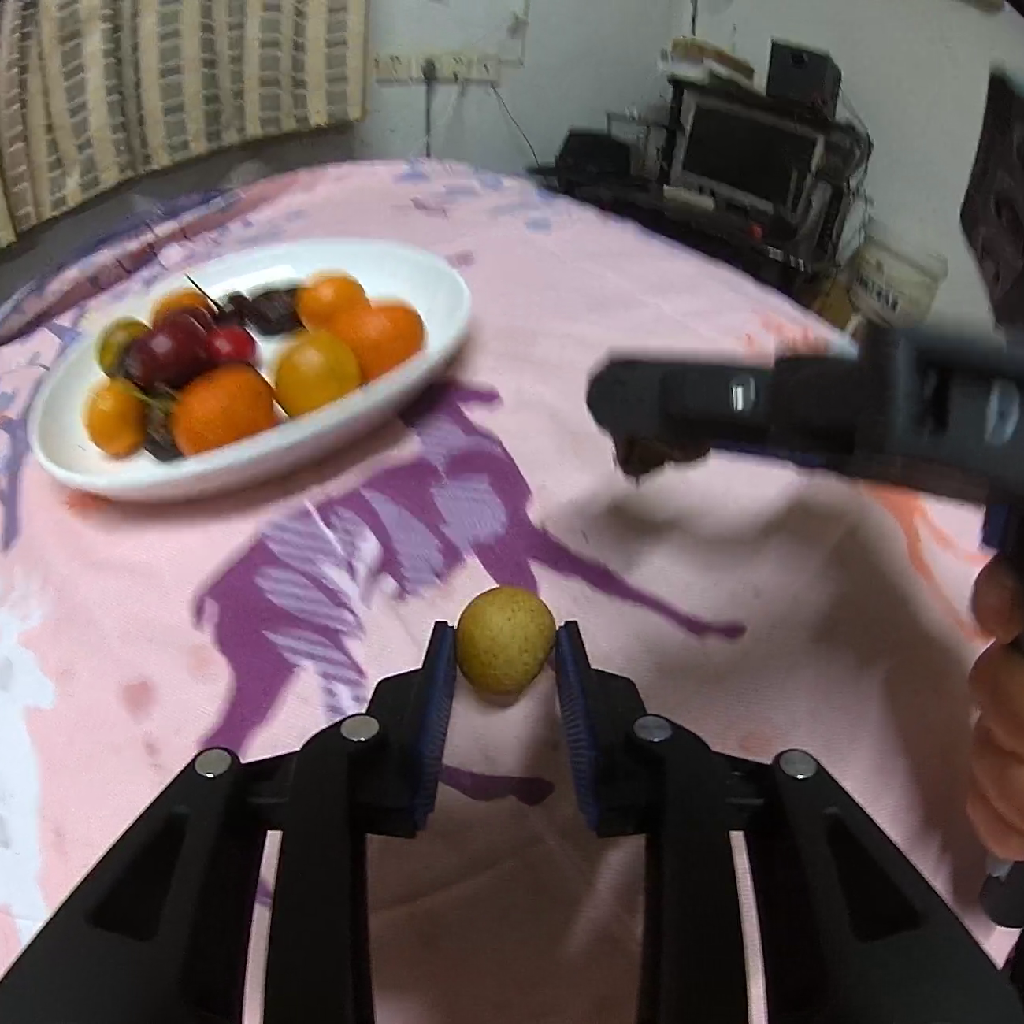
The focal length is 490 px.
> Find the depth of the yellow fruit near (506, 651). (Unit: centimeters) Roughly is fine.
I'd say 12 centimeters.
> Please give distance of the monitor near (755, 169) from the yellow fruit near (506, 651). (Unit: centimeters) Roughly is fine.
Looks like 149 centimeters.
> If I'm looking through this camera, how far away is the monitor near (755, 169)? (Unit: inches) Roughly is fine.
Depth: 38 inches.
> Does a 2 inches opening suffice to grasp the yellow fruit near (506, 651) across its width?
Yes.
